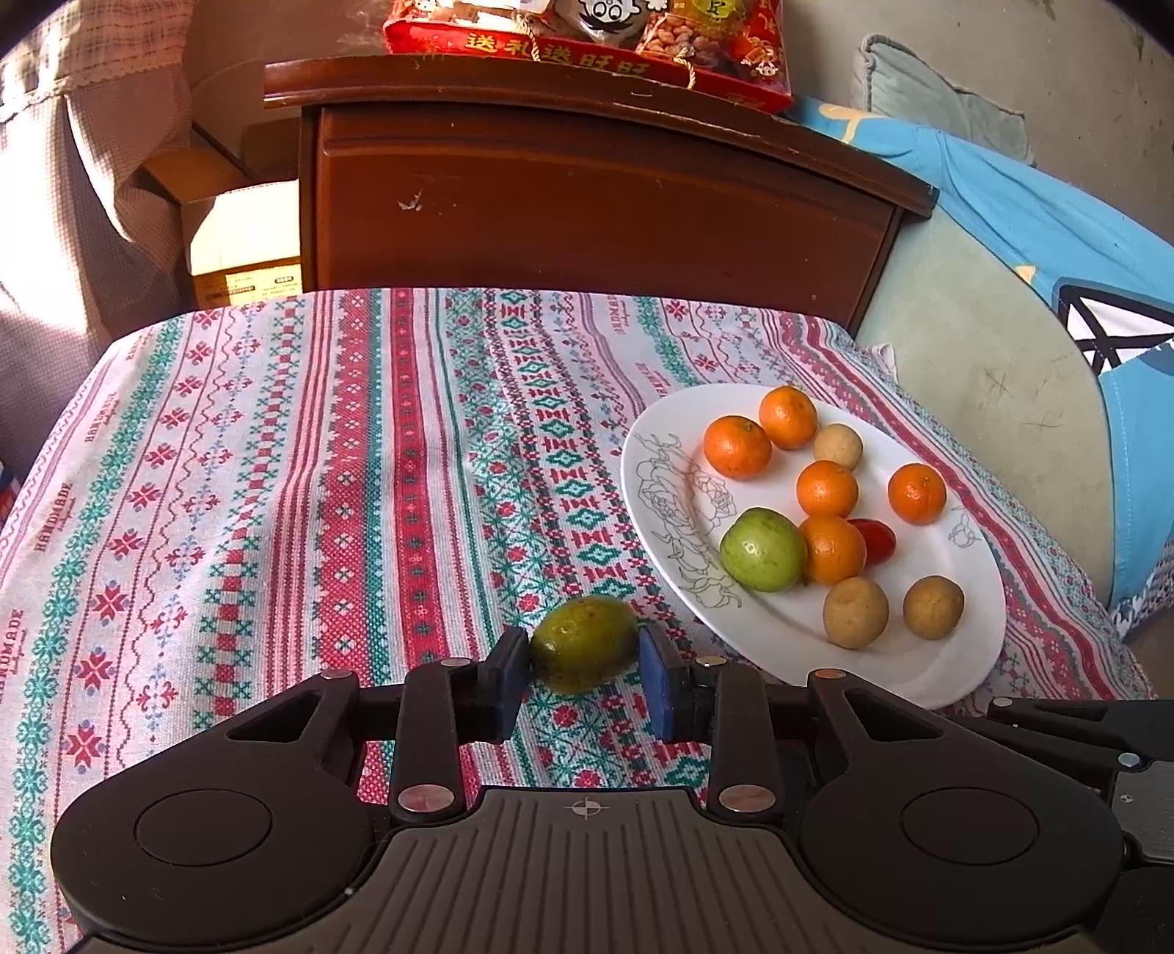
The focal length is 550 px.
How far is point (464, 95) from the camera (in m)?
0.238
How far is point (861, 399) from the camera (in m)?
0.351
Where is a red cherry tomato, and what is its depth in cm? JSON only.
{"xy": [878, 538], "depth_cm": 21.8}
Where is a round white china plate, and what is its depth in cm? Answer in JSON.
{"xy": [682, 508], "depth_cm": 22.2}
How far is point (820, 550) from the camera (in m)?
0.198
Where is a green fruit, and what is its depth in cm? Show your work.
Pixel: (585, 641)
Edges: (564, 603), (604, 682)
Apparent size = sqrt((604 - 564)^2 + (682 - 603)^2) = 89 px
Physical size ≈ 2.4 cm
Distance = focal length * physical size / apparent size = 550 * 2.4 / 89 = 14.8 cm
